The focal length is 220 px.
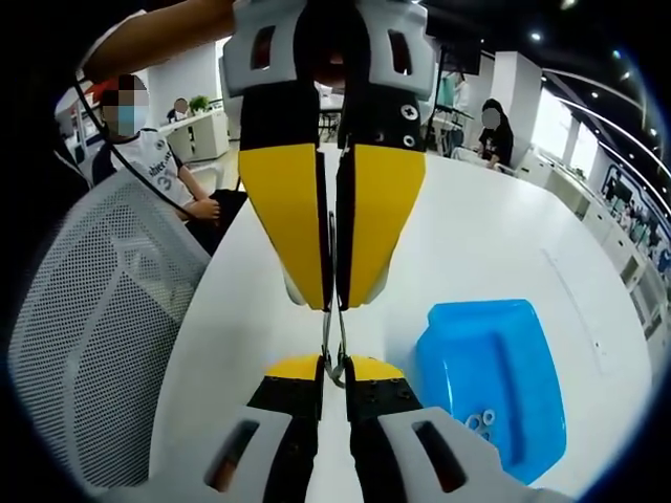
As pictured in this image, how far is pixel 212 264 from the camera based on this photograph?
0.239 m

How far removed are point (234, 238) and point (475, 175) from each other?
648 millimetres

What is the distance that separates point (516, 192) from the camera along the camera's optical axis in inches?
19.98

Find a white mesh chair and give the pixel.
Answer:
[95, 347]

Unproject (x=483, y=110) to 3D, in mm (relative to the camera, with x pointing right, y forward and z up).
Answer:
(1307, 1340, 1295)

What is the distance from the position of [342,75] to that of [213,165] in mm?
1025

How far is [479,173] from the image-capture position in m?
0.564

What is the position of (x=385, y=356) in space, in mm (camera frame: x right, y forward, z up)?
(41, 173, -88)

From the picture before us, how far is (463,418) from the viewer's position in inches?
4.83

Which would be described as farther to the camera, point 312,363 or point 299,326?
point 299,326

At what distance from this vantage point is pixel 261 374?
15.5cm

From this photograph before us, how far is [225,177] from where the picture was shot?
2163 millimetres

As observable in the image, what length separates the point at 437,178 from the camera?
471 mm

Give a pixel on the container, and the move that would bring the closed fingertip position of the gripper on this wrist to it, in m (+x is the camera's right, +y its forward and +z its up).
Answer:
[493, 367], offset (0.146, 0.029, -0.047)

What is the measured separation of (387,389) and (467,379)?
14.0 centimetres

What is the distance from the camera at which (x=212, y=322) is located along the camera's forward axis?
0.184 meters

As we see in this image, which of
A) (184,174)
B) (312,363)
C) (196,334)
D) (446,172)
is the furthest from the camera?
(184,174)

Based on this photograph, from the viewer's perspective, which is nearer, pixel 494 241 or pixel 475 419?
pixel 475 419

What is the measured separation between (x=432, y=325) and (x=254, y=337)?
0.149m
